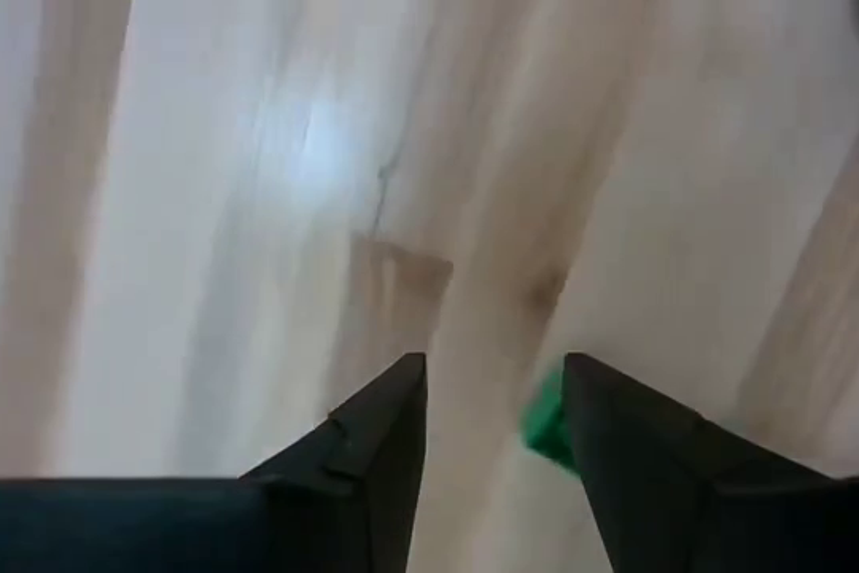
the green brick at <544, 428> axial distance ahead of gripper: 3.1 in
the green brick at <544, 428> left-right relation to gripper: right
